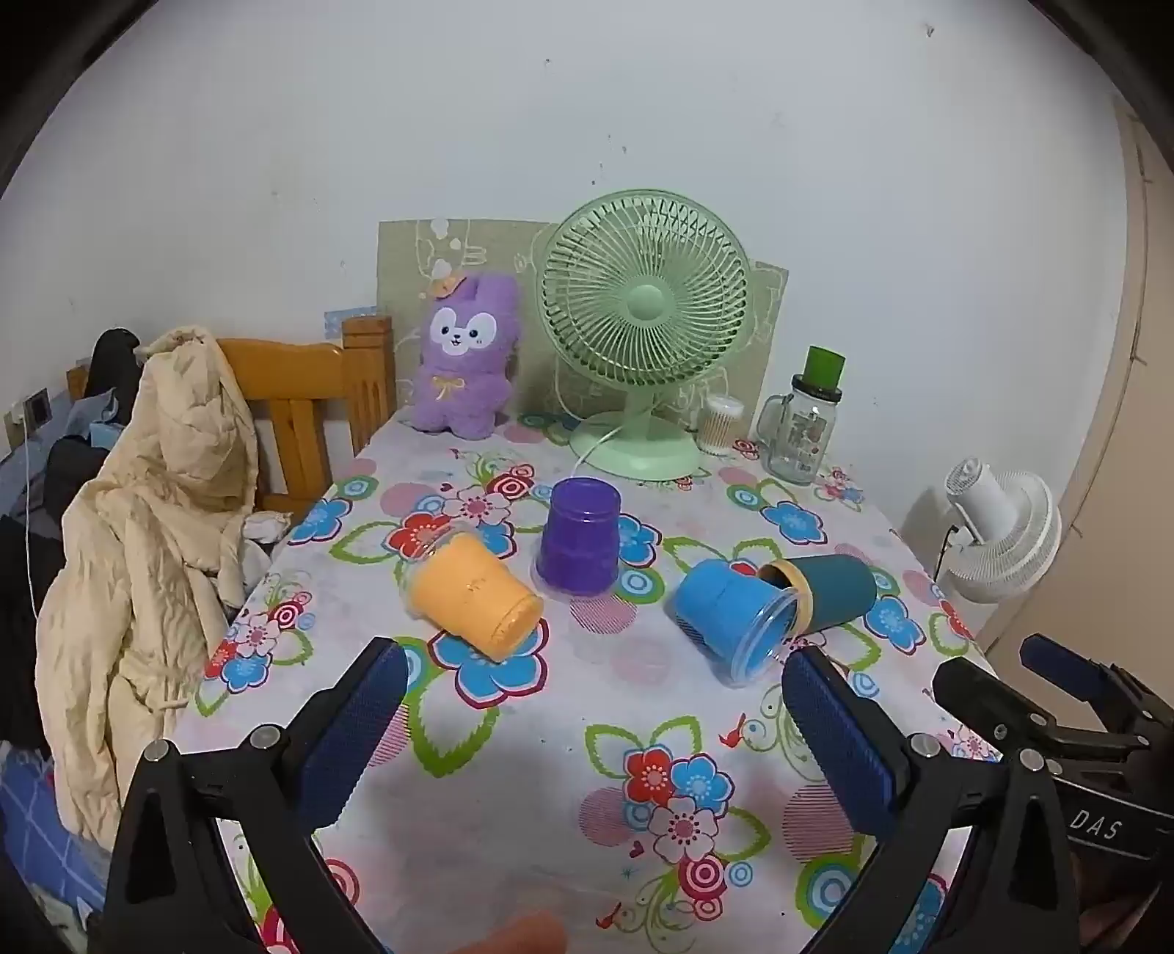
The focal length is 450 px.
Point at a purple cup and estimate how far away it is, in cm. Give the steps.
Position in the image: (577, 561)
Edges: (571, 594), (597, 479)
Span in pixels = sqrt((597 - 571)^2 + (594 - 479)^2) = 118 px
Real span: about 9.2 cm
Distance from the camera = focal length * real span / span in pixels = 450 * 9.2 / 118 = 35.1 cm
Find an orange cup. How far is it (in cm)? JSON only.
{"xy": [454, 584], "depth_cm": 27.7}
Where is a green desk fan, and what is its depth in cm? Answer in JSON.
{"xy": [646, 279], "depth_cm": 37.8}
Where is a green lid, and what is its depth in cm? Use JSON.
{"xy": [825, 365], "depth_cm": 50.6}
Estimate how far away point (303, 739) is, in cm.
6.4
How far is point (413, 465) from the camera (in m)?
0.500
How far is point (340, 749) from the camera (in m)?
0.071
